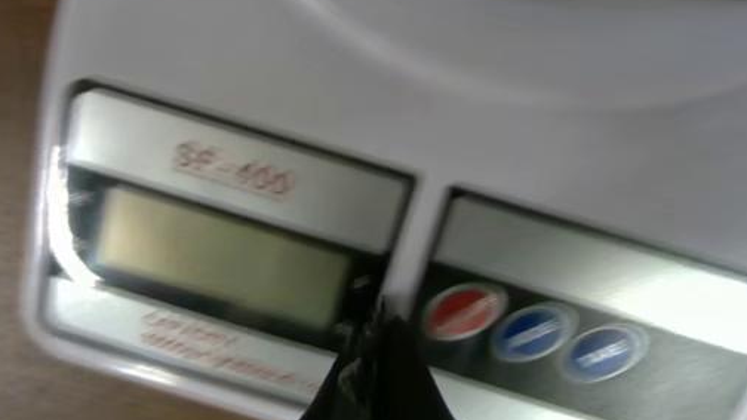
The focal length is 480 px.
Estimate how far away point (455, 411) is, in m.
0.100
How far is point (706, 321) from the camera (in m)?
0.092
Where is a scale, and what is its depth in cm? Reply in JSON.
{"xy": [397, 101], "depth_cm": 8.8}
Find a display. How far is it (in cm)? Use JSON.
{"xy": [193, 248], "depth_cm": 9.7}
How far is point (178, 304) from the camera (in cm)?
10.0
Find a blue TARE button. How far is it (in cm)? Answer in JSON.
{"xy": [535, 328], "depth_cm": 9.5}
